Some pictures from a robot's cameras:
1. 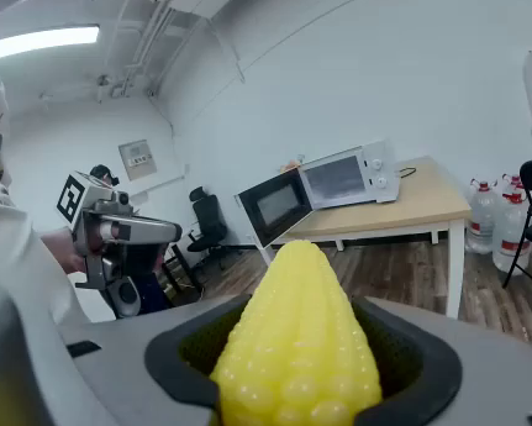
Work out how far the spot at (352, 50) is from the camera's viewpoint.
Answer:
Roughly 1.05 metres
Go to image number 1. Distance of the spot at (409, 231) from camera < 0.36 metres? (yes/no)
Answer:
No
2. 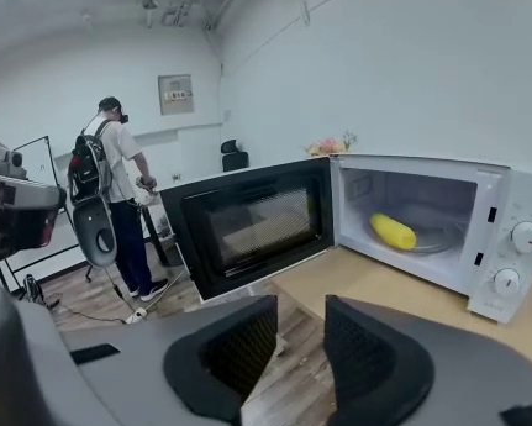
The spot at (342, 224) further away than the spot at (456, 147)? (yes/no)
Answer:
No
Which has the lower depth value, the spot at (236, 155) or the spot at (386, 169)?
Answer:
The spot at (386, 169)
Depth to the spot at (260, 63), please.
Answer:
Roughly 1.68 metres
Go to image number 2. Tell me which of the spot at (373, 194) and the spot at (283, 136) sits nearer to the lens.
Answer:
The spot at (373, 194)
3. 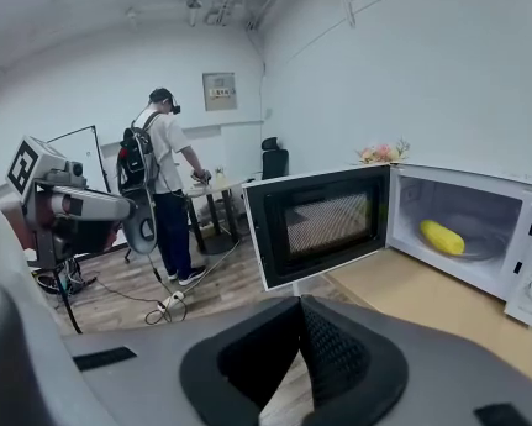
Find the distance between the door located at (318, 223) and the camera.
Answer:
Roughly 0.40 metres
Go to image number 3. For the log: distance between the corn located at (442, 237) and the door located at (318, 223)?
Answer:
Roughly 0.29 metres
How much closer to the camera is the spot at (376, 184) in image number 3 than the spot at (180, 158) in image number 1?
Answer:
2.66 metres
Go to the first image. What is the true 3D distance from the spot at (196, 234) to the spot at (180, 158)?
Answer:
Roughly 1.29 metres
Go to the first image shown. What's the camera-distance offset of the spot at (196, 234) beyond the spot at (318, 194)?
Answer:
Roughly 2.20 metres
